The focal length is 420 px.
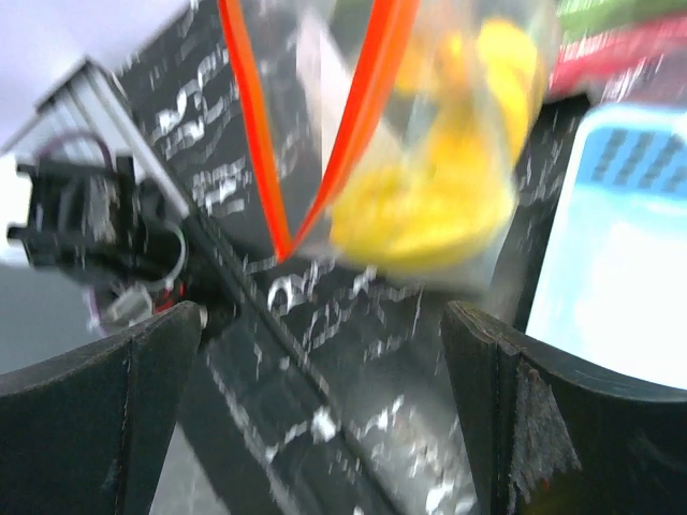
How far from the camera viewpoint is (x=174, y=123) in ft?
1.524

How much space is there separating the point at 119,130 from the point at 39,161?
0.756 ft

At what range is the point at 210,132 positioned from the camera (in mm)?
445

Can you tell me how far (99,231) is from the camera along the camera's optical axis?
0.290 metres

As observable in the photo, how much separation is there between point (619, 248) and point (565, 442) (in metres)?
0.280

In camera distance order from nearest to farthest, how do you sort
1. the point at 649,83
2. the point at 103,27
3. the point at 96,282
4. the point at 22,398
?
the point at 22,398, the point at 649,83, the point at 96,282, the point at 103,27

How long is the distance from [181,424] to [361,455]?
16.5 centimetres

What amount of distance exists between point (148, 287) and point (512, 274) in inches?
12.48

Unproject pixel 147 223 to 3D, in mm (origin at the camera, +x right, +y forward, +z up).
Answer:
(-168, 359, 32)

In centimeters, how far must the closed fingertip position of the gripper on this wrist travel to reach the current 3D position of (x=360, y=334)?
20.1

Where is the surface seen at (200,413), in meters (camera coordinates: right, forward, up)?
(-0.127, 0.370, -0.134)

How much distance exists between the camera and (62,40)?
0.496 metres

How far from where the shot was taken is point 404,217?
0.197 metres

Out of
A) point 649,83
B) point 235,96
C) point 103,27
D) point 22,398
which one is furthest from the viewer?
point 103,27

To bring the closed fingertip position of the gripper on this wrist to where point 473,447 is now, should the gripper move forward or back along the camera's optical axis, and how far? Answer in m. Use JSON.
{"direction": "back", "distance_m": 0.031}

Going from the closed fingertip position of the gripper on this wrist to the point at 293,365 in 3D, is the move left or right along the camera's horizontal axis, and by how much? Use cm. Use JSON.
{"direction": "left", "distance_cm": 3.5}

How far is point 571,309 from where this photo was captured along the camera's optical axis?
299 mm

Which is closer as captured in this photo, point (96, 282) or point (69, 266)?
point (69, 266)

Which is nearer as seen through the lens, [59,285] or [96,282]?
[96,282]

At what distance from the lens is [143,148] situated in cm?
47.0

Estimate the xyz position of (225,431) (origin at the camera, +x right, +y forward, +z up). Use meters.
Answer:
(-0.101, 0.359, -0.145)

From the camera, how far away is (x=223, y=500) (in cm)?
34.4

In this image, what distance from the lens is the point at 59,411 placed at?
71mm

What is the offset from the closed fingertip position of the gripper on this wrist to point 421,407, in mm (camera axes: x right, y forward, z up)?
(66, 168, -93)

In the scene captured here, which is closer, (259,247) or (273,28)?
(259,247)

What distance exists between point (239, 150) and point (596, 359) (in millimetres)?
360

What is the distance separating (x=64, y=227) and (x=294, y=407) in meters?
0.215
